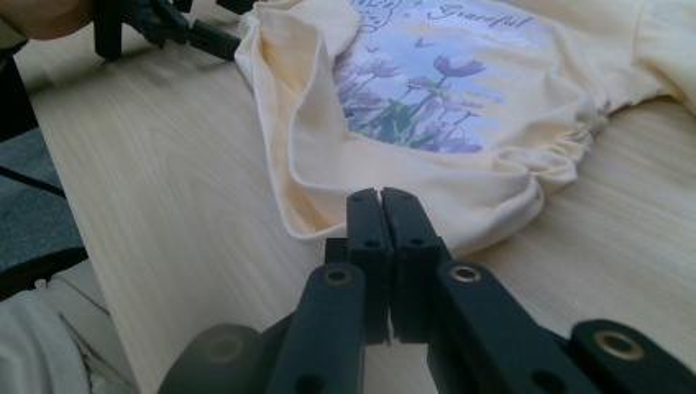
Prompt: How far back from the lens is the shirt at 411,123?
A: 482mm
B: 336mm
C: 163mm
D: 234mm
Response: D

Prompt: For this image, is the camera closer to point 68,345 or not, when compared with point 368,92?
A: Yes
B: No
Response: B

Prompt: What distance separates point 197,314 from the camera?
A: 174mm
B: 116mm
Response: A

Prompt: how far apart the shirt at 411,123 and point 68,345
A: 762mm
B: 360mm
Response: B

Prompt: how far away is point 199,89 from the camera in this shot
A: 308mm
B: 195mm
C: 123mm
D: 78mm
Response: A

